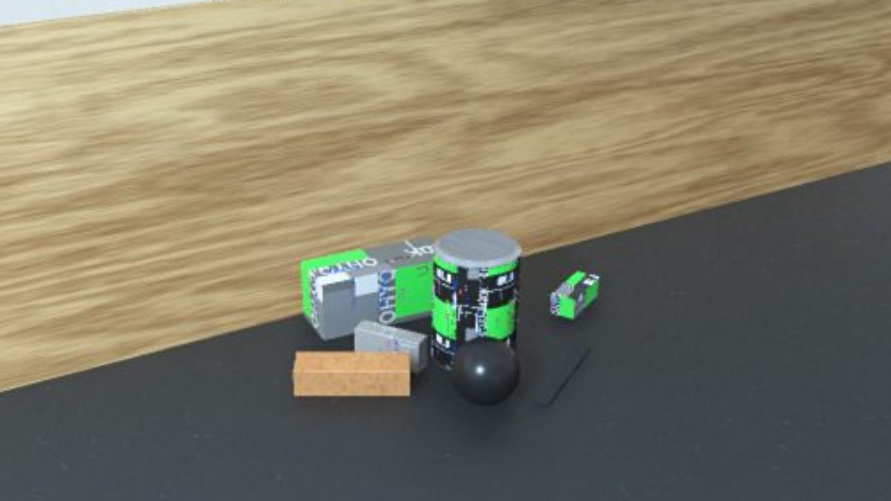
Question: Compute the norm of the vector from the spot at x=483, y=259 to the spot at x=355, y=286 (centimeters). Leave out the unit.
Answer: 14.4

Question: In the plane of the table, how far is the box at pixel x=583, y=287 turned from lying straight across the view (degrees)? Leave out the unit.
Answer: 59

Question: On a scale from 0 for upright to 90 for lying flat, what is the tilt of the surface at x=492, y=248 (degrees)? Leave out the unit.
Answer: 90

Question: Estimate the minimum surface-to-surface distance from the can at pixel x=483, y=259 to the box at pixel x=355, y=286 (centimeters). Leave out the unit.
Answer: 4.6

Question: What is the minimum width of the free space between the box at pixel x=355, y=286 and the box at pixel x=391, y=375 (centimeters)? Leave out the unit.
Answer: 6.0

